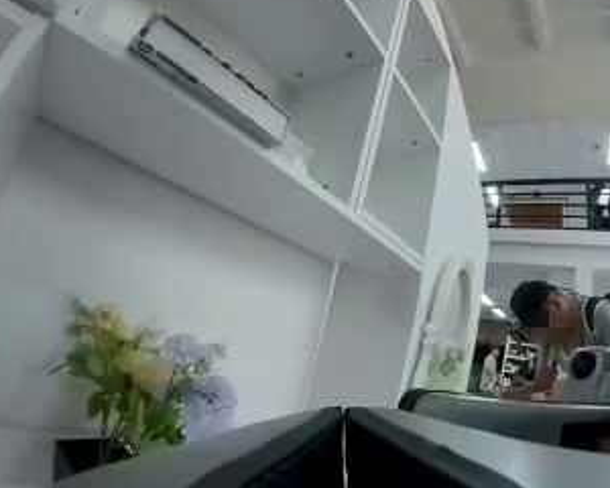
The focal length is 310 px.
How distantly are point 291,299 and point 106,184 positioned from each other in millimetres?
435

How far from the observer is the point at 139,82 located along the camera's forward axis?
0.775ft

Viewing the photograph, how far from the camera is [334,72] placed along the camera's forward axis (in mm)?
555

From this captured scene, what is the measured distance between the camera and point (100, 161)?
1.331 feet

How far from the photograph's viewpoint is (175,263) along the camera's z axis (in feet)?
1.636

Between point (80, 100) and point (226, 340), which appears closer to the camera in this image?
point (80, 100)

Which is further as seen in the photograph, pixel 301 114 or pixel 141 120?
pixel 301 114

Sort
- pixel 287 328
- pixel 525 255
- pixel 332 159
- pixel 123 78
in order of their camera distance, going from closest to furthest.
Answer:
pixel 123 78, pixel 332 159, pixel 287 328, pixel 525 255

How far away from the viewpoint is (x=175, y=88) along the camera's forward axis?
0.813 feet

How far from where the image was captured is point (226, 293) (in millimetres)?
569

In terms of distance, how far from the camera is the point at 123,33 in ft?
1.308

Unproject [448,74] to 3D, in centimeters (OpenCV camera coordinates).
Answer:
(38.9, -48.3, 74.5)

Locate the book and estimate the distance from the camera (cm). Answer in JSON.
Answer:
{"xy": [210, 82], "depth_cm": 25.7}

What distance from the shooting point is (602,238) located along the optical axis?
98.28 inches

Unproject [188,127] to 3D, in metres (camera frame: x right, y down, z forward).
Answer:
(-0.120, -0.119, 0.298)

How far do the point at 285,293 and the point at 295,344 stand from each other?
13.0 centimetres

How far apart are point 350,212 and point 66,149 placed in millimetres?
413

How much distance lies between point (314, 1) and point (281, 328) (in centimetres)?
62.5
